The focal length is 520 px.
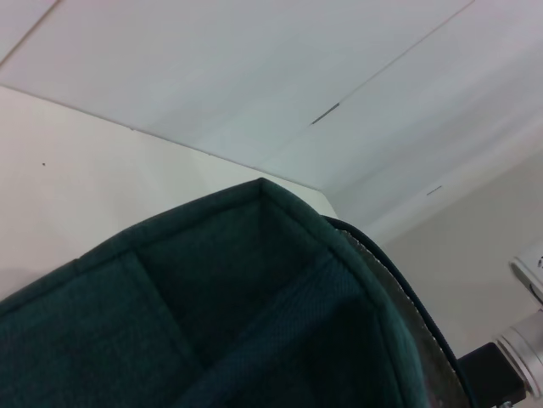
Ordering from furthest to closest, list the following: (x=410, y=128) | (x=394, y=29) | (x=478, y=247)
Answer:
(x=478, y=247) > (x=410, y=128) > (x=394, y=29)

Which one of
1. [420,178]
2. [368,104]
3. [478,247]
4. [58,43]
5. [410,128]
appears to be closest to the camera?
[58,43]

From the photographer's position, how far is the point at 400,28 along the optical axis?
54.8 centimetres

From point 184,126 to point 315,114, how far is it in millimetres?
179

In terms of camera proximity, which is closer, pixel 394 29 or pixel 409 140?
pixel 394 29

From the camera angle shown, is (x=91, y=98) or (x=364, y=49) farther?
(x=364, y=49)

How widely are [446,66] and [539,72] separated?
0.280 meters

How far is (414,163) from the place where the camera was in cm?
99.4

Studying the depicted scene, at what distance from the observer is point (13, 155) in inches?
13.52

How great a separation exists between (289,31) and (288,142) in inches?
8.31

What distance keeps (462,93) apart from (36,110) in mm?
621

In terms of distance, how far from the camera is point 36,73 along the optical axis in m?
0.380

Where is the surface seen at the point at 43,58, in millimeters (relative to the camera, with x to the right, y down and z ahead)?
(-158, -105, 371)

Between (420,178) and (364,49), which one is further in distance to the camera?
(420,178)

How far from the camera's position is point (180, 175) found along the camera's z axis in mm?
520

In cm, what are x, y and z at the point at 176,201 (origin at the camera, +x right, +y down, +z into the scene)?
(-8.4, -0.5, 48.3)

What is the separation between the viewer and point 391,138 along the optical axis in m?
0.821

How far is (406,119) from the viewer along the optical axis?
77.8 cm

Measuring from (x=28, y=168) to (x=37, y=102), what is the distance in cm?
7.5

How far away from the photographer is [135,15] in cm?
37.3

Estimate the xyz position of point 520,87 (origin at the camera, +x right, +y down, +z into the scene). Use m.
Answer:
(0.429, -0.201, 0.881)

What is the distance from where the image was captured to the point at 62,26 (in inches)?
13.92

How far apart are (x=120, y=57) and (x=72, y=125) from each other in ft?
0.223
